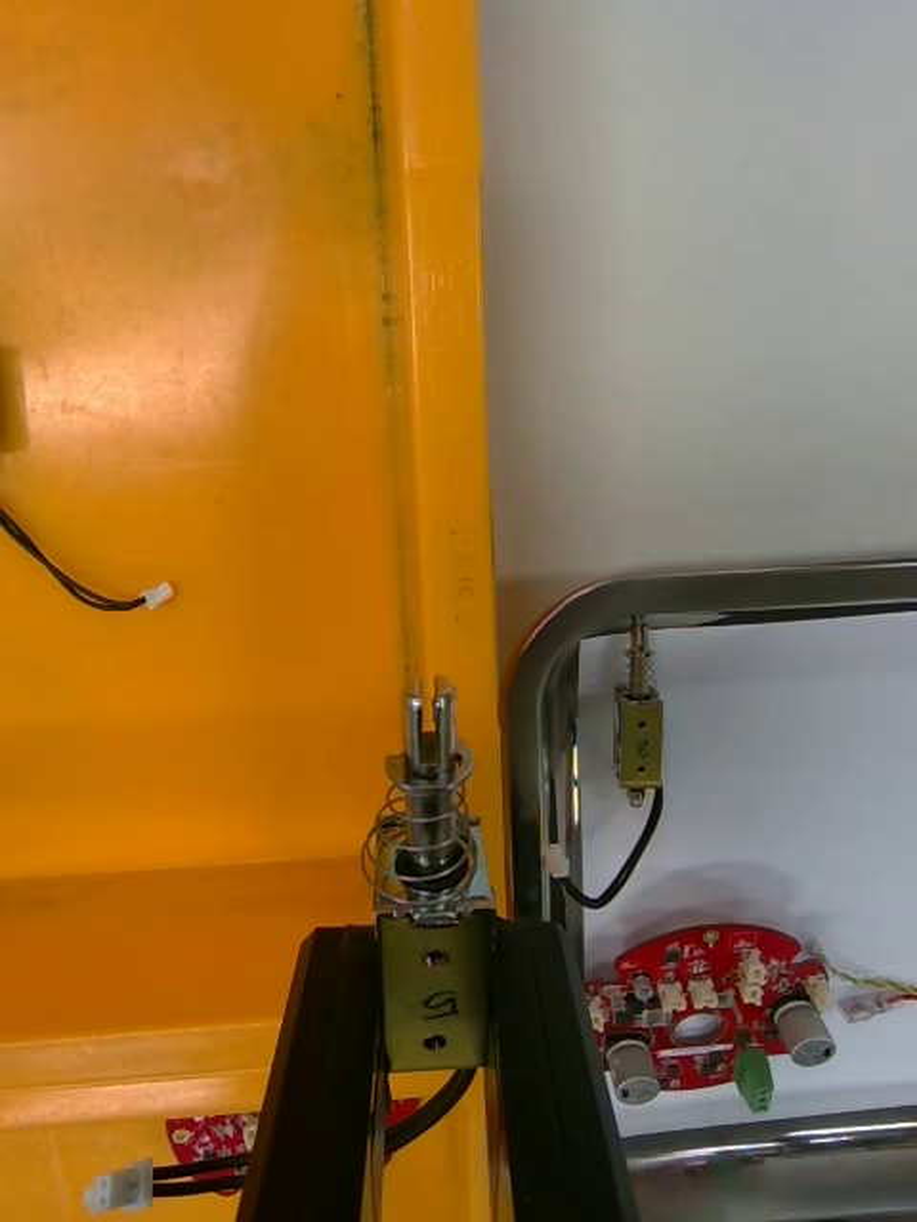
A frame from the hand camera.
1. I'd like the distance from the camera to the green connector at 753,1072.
27.7 centimeters.
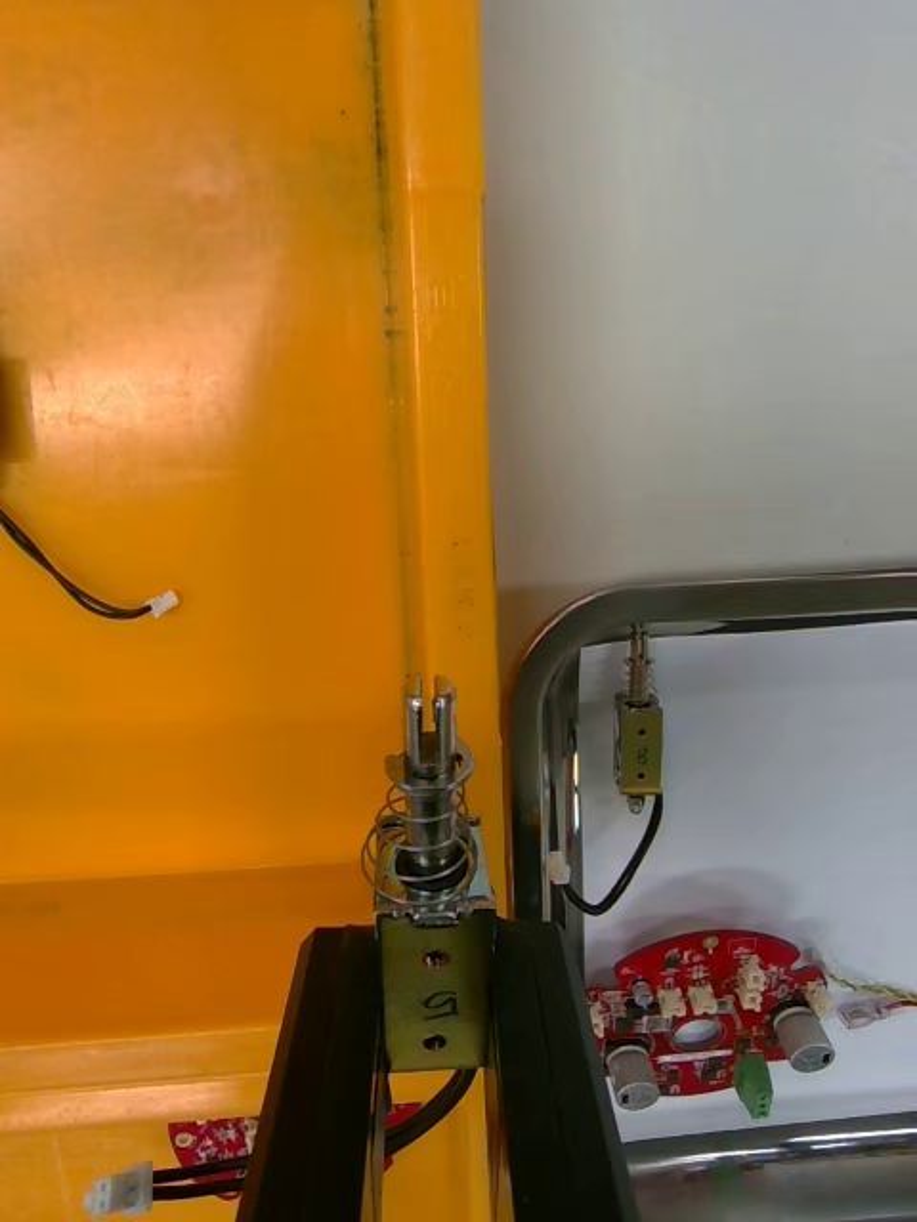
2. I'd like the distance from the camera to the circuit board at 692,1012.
26.7 centimeters.
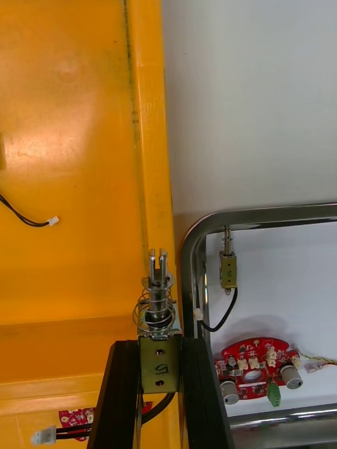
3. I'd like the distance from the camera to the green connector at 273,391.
27.9 centimeters.
